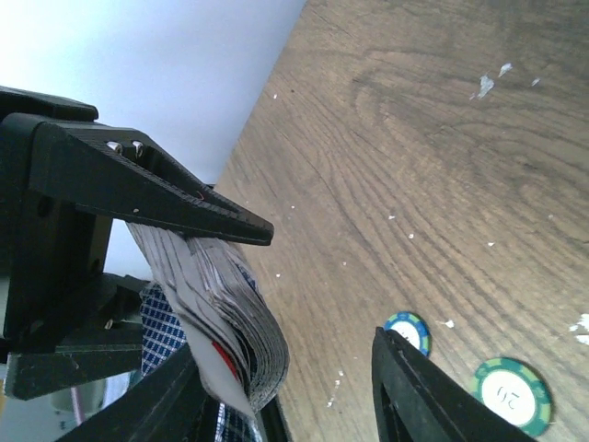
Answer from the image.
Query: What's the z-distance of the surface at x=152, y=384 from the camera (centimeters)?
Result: 6.4 cm
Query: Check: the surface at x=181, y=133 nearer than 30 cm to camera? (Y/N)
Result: N
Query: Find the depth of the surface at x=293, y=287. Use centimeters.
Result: 37.9 cm
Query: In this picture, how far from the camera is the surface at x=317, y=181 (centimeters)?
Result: 38.4 cm
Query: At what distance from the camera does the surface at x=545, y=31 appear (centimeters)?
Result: 22.0 cm
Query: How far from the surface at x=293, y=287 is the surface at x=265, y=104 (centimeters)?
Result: 29.1 cm
